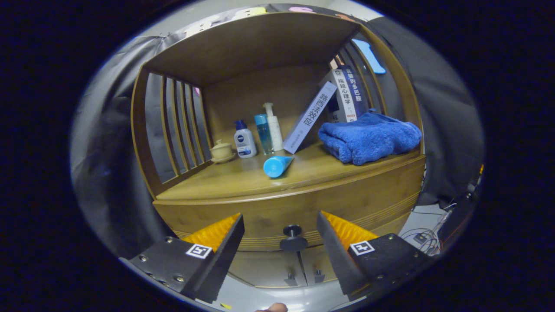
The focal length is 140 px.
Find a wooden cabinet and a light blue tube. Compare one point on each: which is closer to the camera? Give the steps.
Wooden cabinet: at (347, 199), depth ≈ 17.9 cm
Light blue tube: at (277, 166), depth ≈ 20.8 cm
Comparison: 17.9 < 20.8
Closer to the camera: wooden cabinet
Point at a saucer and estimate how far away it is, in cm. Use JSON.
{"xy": [223, 160], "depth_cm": 44.0}
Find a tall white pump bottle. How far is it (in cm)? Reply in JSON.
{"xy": [274, 127], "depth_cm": 44.7}
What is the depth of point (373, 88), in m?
0.254
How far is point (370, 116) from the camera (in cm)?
27.6
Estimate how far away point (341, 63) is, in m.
0.336
